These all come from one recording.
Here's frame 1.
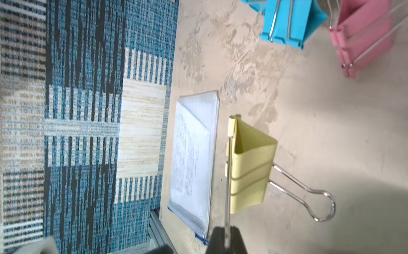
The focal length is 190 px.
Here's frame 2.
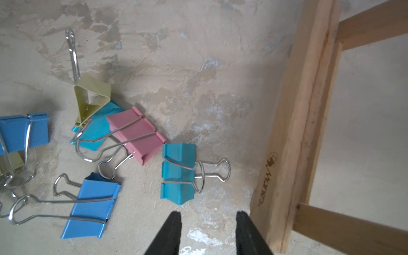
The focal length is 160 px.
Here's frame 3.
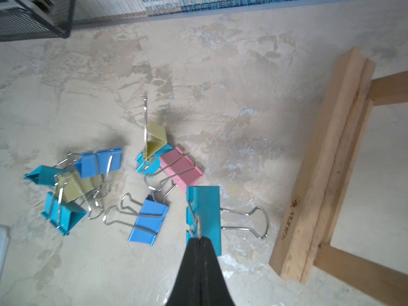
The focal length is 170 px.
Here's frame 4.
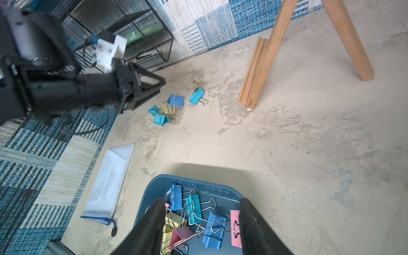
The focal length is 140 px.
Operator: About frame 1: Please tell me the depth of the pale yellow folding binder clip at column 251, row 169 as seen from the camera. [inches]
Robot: 4.2 inches
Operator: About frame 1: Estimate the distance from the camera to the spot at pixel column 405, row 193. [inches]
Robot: 4.4 inches
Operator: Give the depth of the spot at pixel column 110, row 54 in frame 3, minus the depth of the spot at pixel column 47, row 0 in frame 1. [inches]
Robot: -5.0 inches
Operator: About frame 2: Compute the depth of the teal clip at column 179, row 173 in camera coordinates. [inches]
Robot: 6.0 inches
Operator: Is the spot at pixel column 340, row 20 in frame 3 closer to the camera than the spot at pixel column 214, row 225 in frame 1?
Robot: yes
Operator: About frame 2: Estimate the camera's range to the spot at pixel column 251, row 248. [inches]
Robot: 2.6 inches
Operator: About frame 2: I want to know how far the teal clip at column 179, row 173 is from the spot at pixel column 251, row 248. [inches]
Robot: 3.8 inches
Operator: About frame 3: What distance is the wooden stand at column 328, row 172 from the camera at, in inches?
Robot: 5.9 inches
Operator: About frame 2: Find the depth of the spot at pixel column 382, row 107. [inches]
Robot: 6.7 inches
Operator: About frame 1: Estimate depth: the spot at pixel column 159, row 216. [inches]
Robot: 21.5 inches
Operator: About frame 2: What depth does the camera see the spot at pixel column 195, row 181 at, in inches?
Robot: 6.7 inches
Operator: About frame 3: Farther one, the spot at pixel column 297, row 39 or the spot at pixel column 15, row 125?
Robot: the spot at pixel column 15, row 125
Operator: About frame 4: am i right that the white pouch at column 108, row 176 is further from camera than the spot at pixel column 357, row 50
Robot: yes
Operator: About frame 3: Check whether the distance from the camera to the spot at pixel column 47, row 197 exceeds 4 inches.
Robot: yes
